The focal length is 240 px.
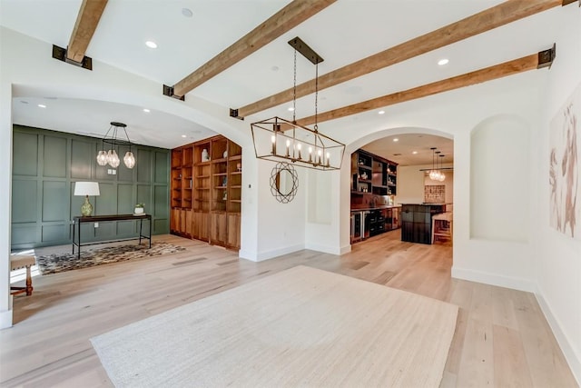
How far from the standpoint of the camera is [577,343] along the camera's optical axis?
1.84 metres

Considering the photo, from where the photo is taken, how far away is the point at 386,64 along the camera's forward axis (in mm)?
2738

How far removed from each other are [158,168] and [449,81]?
8149mm

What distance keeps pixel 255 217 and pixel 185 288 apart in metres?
1.98

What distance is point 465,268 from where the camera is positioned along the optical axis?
12.8 ft

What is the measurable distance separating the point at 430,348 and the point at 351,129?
13.9 ft

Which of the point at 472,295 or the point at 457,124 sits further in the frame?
the point at 457,124

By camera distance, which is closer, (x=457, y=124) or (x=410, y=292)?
(x=410, y=292)

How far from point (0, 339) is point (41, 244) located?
508cm

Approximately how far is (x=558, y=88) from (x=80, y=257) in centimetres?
800

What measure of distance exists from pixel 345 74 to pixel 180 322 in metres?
3.45

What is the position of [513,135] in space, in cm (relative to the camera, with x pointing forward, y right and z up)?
(379, 353, 92)

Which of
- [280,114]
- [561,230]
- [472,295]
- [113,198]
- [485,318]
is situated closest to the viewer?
[561,230]

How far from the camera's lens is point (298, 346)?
2.09m

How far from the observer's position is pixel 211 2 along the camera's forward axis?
2061 millimetres

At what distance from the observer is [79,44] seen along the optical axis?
2.46 metres

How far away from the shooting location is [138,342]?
2.13m

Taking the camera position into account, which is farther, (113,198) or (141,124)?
(113,198)

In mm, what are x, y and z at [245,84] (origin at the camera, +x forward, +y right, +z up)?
(3578, -673, 1644)

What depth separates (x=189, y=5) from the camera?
6.92 feet

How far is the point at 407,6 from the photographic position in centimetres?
206

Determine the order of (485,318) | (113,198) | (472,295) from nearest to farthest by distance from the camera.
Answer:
(485,318)
(472,295)
(113,198)

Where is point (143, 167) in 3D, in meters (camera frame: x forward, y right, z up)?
(7.66, -4.70, 0.84)
